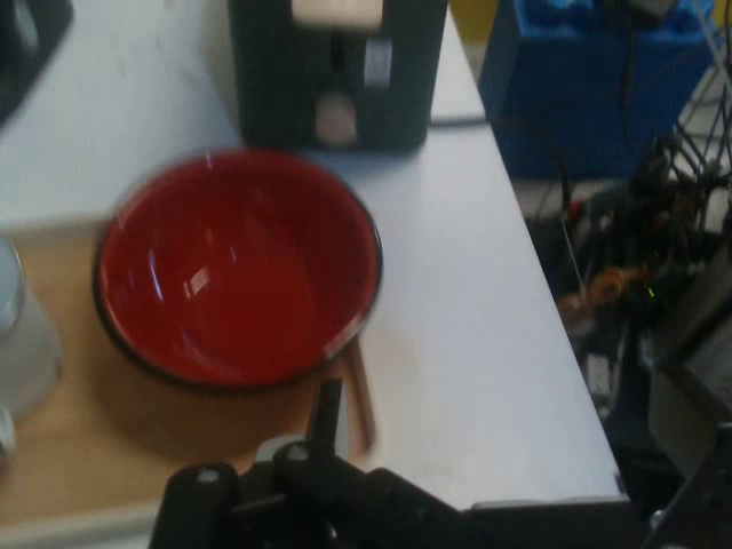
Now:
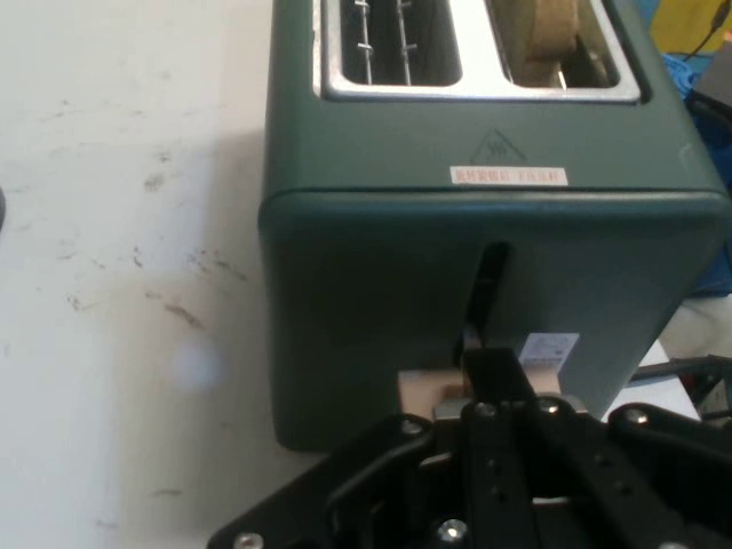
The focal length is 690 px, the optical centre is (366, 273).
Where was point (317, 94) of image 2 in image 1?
out of view
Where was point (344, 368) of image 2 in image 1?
[274, 73]
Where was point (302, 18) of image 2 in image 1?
out of view
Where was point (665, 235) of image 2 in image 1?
out of view
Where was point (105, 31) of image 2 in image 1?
out of view
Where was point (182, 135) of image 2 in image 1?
out of view
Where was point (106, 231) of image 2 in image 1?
[139, 36]
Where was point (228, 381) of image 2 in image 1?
[215, 118]
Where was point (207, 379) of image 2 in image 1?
[203, 117]
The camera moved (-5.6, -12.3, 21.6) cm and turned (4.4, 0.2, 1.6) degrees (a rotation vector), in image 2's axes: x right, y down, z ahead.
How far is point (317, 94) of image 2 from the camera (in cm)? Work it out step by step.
In image 1: out of view, so can't triangulate
Estimated depth ≈ 19.2 cm
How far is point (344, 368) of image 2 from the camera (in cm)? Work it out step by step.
In image 1: (274, 73)
Lens distortion: small
Without the rotation = (274, 73) rotated by (-4.4, -0.2, -1.6) degrees = (269, 132)
Parallax in y = 132 - 368 = -236 px
Pixels from centre = 132 - 273 = -141 px
Depth = (focal length × move down - pixels from centre × move ahead) / parallax = (690 × (-12.3) - (-141) × 21.6) / (-236) = (-8487 - (-3045.6)) / (-236) = -5441.4 / (-236) = 23.1 cm
